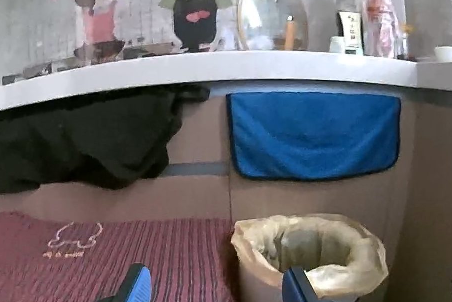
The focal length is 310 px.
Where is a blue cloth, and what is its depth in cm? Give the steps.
Location: (284, 135)
Edge pixels: (312, 181), (314, 92)
Size in pixels = sqrt((314 - 312)^2 + (181 - 92)^2) = 89 px
Real size: about 17.3 cm
Distance from the camera = focal length * real size / size in pixels = 310 * 17.3 / 89 = 60.3 cm
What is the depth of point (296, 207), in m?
0.628
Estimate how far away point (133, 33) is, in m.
1.031
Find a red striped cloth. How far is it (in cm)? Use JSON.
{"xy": [24, 277], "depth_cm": 44.0}
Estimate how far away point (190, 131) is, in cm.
58.5
